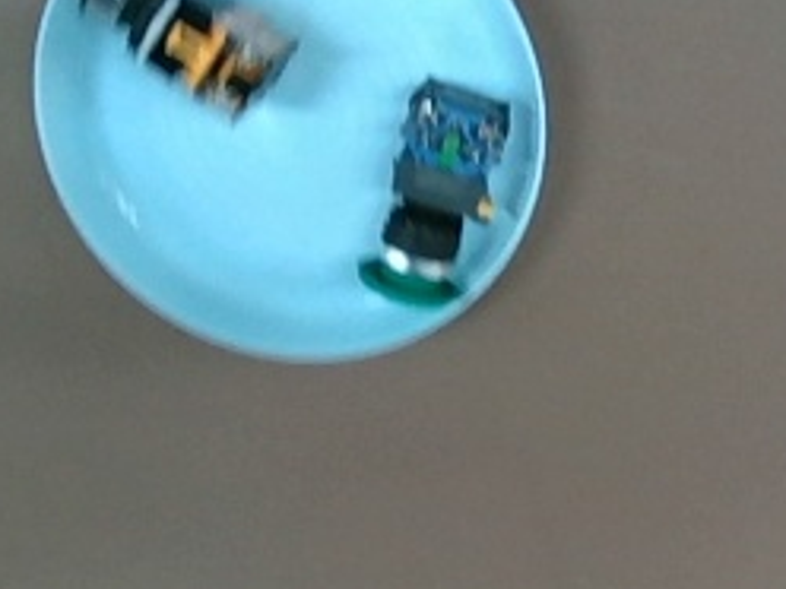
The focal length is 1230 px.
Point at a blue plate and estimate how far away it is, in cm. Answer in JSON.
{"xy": [239, 226], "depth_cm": 47.3}
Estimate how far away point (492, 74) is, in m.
0.45
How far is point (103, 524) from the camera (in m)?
0.53
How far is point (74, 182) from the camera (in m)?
0.46
